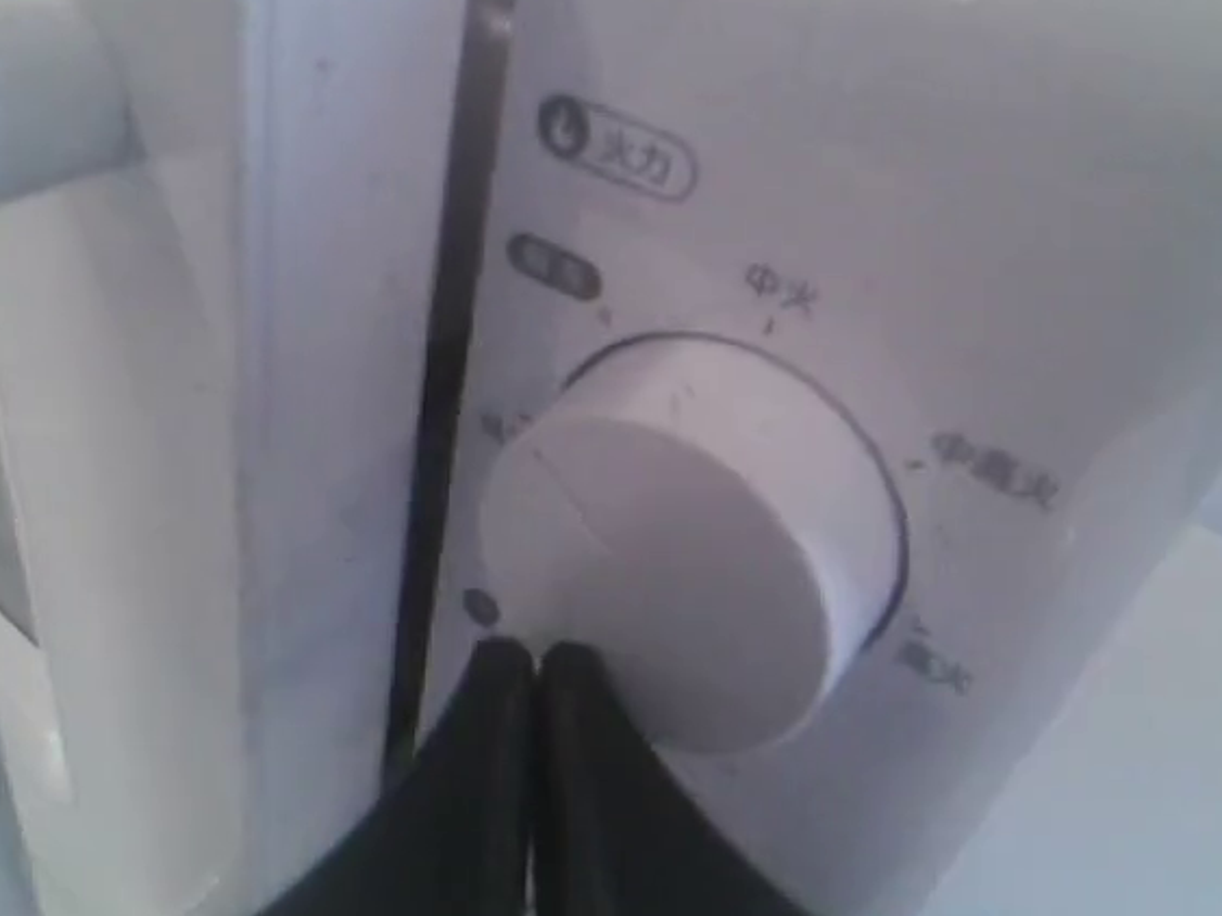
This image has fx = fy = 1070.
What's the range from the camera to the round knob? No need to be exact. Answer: around 10 cm
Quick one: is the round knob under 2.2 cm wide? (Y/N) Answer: N
